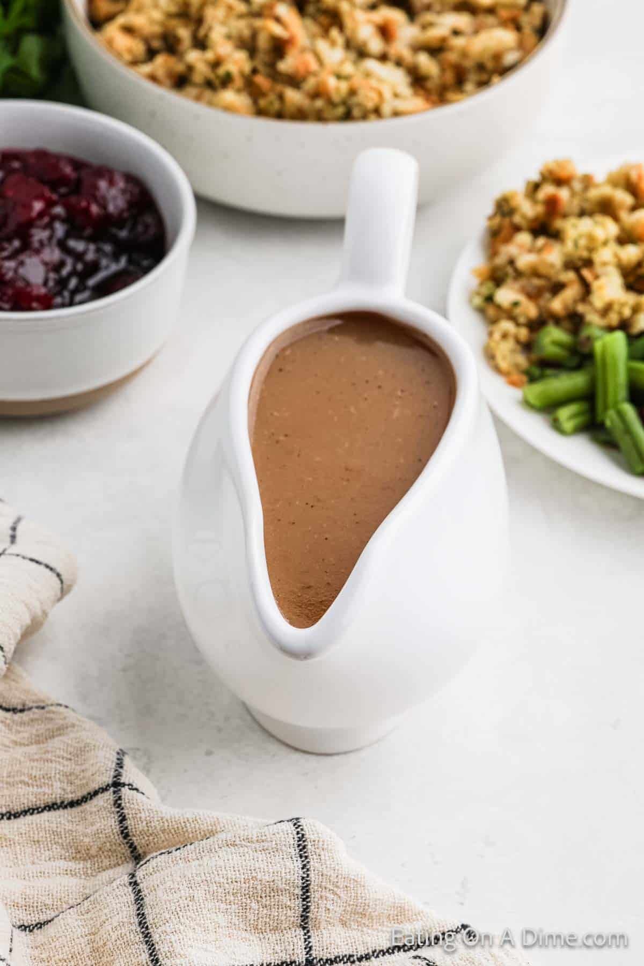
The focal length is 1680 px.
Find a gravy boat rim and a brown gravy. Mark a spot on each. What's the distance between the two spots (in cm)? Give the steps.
Gravy boat rim: at (403, 506), depth ~ 44.8 cm
Brown gravy: at (339, 445), depth ~ 47.5 cm
Difference across the image ~ 2.4 cm
Depth difference = 47.5 - 44.8 = 2.7 cm
Straight-line distance = sqrt(difference across the image**2 + depth difference**2) = sqrt(2.4**2 + 2.7**2) = 3.6 cm
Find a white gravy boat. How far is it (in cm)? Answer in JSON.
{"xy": [401, 560], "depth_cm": 44.6}
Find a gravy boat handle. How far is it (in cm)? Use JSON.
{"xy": [379, 221], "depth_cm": 48.9}
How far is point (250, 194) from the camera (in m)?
0.677
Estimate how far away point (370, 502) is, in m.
0.464
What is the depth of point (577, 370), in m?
0.628
